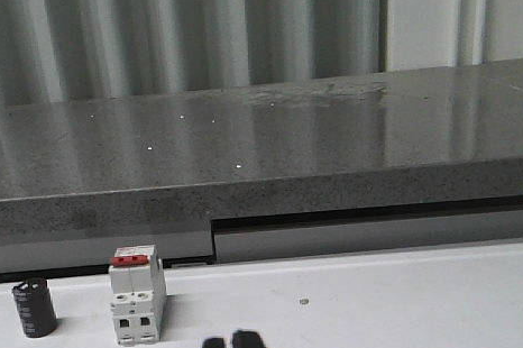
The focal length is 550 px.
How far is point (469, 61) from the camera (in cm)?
108.3
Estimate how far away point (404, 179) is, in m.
0.549
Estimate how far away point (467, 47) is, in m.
1.074
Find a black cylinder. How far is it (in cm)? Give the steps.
Location: (31, 294)
Edges: (27, 279), (42, 336)
Apparent size = √((42 - 27)² + (336 - 279)²) = 59 px
True size ≈ 5.3 cm
Depth = focal length · true size / apparent size = 550 · 5.3 / 59 = 49.4 cm
